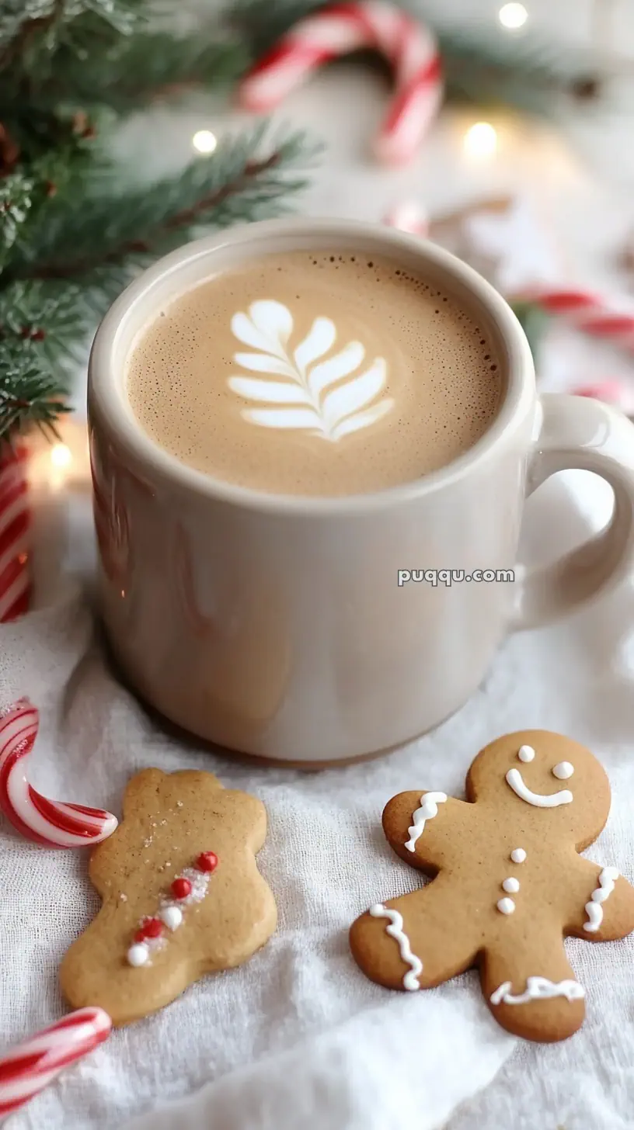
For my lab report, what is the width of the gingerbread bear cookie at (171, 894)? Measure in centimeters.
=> Around 3.8 centimeters
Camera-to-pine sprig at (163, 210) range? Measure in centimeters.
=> Around 47.7 centimeters
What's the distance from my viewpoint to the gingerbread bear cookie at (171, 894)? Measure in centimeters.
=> Around 37.8 centimeters
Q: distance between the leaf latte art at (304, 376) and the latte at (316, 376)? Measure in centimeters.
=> Around 0.2 centimeters
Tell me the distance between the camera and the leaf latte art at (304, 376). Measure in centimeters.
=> Around 39.3 centimeters
